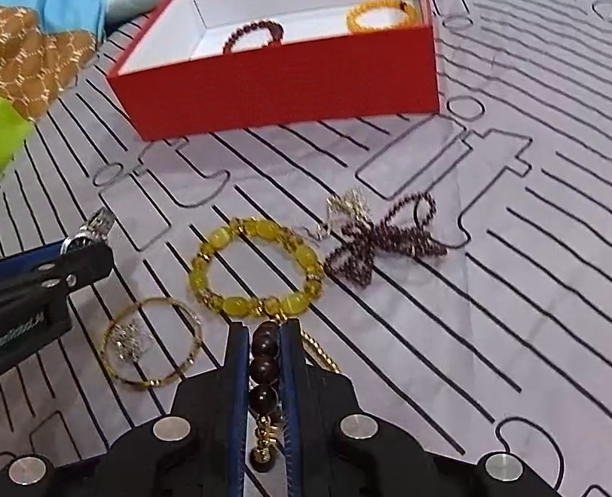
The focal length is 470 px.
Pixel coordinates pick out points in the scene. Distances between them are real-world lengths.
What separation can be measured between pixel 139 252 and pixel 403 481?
25.5 centimetres

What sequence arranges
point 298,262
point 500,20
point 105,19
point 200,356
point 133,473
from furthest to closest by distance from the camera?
point 105,19 > point 500,20 > point 298,262 > point 200,356 > point 133,473

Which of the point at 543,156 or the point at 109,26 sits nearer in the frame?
the point at 543,156

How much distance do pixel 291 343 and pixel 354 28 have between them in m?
0.339

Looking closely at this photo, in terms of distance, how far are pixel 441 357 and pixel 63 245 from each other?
19.5 centimetres

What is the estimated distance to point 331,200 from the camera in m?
0.270

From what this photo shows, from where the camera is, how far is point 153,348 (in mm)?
242

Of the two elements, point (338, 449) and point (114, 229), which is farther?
point (114, 229)

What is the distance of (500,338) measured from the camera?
7.94 inches

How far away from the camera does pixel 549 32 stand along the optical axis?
0.318 m

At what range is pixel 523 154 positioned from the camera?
0.256 metres

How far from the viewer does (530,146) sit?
10.16 inches

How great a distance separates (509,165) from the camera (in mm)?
255

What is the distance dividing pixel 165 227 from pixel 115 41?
1.135 ft

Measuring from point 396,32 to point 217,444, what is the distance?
24.3cm

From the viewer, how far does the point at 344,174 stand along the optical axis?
10.97 inches

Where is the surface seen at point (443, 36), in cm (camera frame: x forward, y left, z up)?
(34.3, -11.6, 17.0)

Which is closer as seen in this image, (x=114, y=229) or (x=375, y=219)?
(x=375, y=219)

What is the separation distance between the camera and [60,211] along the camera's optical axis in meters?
0.326

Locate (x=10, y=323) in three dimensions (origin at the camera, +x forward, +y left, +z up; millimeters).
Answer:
(125, 92, -25)

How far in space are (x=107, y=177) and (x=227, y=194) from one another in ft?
0.372

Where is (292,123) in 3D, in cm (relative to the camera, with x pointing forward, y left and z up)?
(31.8, 0.9, 8.7)

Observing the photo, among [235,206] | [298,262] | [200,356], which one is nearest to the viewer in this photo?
[200,356]
